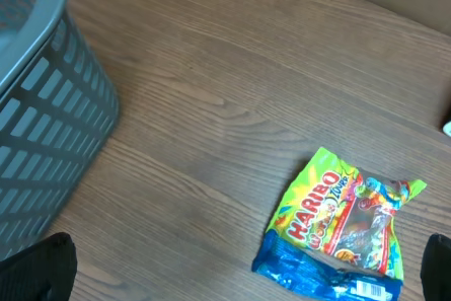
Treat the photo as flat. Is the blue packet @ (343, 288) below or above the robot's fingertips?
The blue packet @ (343, 288) appears below the robot's fingertips in the photo.
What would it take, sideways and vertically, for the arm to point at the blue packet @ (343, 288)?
The offset is 0.121 meters to the right and 0.271 meters down.
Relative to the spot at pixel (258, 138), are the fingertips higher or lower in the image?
The fingertips are lower in the image.
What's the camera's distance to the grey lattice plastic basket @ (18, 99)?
Depth: 0.235 meters.
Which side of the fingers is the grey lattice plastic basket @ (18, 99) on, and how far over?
Looks like 0.162 meters to the left.
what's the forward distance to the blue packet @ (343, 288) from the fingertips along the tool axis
About 0.208 meters along the axis.
